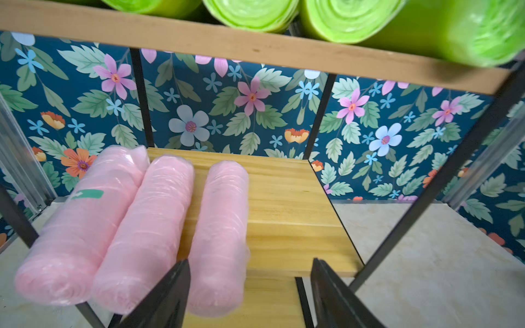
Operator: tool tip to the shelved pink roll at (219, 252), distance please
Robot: approximately 4.4 cm
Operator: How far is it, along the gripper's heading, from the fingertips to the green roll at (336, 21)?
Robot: approximately 4.4 cm
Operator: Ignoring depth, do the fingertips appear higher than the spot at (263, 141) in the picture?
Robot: no
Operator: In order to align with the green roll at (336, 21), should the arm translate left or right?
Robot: right
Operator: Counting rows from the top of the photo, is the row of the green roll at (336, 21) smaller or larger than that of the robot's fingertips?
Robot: smaller
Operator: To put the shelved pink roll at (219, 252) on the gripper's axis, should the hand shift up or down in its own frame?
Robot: down
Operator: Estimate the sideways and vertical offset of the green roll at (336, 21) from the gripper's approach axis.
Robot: right 3.9 cm, up 10.6 cm
